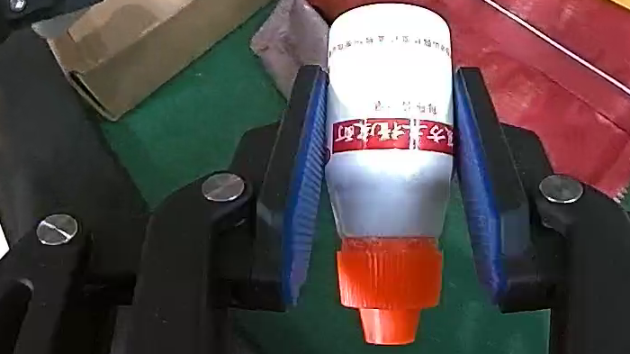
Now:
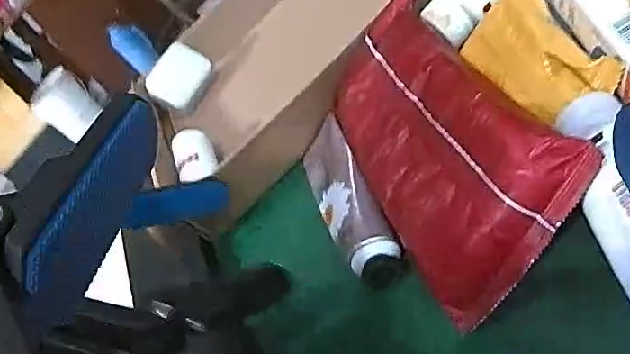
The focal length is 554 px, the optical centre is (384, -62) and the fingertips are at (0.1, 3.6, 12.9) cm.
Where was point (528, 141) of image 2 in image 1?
out of view
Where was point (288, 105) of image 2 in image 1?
out of view
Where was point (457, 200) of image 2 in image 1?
[557, 90]
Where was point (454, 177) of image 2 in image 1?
[544, 68]
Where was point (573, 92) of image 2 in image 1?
out of view
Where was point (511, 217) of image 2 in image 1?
out of view
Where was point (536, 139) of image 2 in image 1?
out of view
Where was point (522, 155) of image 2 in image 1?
out of view
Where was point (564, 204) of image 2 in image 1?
out of view
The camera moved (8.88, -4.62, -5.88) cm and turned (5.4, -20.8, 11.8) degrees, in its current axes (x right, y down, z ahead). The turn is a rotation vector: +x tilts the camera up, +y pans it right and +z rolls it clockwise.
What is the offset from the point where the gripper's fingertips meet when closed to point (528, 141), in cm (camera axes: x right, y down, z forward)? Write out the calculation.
Same point in image 1: out of view, so can't triangulate
Depth by eye ≈ 17.6 cm
Right of the camera ≈ 4.9 cm
Down from the camera ≈ 6.9 cm
From the fingertips = (right, down, depth) - fingertips = (4.9, 6.9, 17.6) - (0.1, 3.6, 12.9) = (4.8, 3.3, 4.7) cm
Would the fingertips close on that exact spot? no
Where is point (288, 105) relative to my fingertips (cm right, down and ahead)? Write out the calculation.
Same point in image 1: out of view, so can't triangulate
Depth by eye ≈ 28.6 cm
Right of the camera ≈ -5.2 cm
Down from the camera ≈ 9.0 cm
From the fingertips = (right, down, depth) - fingertips = (-5.2, 9.0, 28.6) - (0.1, 3.6, 12.9) = (-5.3, 5.4, 15.7) cm
Would the fingertips close on that exact spot? no
